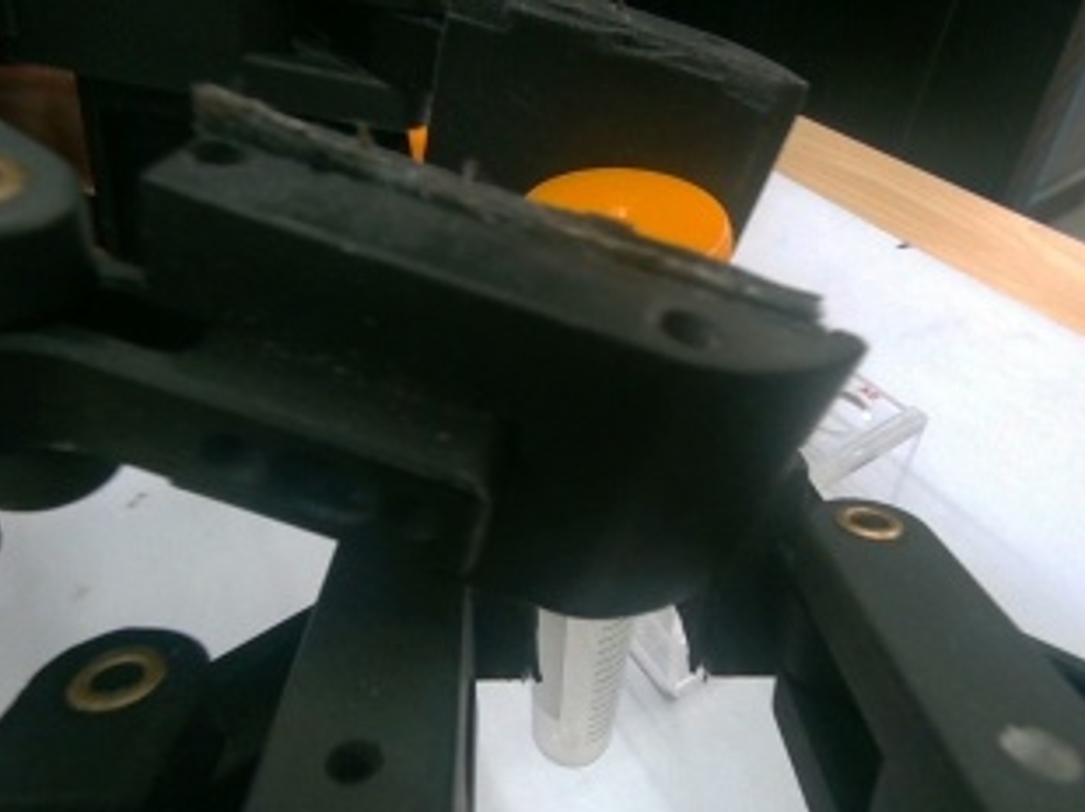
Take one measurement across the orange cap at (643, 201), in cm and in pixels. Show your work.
Physical span ≈ 1.9 cm
Opposite edges: (561, 175), (728, 228)
Apparent span = √((728 - 561)² + (228 - 175)²) = 175 px
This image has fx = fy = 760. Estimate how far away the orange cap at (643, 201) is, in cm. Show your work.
Depth = focal length × physical span / apparent span = 760 × 1.9 / 175 = 8.3 cm
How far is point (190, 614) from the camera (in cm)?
25.1
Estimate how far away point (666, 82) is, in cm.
7.5
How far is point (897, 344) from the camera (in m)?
0.33
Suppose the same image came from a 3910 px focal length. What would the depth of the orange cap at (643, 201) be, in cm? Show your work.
Depth = focal length × physical span / apparent span = 3910 × 1.9 / 175 = 42.5 cm
